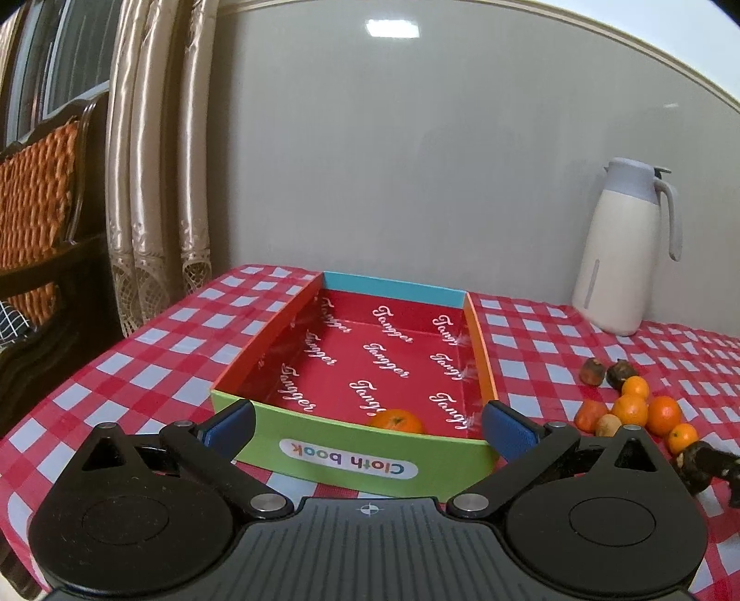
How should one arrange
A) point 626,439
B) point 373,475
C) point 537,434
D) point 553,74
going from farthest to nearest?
point 553,74 → point 373,475 → point 537,434 → point 626,439

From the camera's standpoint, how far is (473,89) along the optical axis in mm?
457

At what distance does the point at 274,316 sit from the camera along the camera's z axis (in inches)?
10.59

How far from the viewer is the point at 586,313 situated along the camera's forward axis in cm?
45.4

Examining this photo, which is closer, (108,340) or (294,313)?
(294,313)

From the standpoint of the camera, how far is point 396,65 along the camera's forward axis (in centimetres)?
46.2

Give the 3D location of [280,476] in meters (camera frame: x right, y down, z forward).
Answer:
(-0.056, 0.099, 0.197)

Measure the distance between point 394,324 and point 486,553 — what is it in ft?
1.152

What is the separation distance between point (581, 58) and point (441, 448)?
0.652 metres

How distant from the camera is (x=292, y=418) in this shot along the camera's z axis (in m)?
0.171

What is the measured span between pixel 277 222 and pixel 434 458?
0.547m

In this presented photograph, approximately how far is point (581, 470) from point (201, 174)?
0.654 m

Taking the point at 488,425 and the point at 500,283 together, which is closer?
the point at 488,425

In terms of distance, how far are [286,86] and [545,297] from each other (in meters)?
0.602

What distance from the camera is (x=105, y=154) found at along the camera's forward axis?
1.468 feet

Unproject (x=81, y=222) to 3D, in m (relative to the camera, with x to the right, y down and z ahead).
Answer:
(-0.589, -0.199, 0.502)

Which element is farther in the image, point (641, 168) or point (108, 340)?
point (108, 340)

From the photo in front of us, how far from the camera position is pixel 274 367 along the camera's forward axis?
0.277 metres

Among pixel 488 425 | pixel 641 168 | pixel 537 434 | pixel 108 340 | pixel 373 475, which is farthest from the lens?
pixel 108 340

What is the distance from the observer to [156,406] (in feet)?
0.773

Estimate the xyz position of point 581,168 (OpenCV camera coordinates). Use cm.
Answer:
(36.0, -25.7, 46.9)

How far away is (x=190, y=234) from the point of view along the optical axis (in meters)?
0.555

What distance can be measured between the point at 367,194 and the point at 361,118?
13.6 centimetres
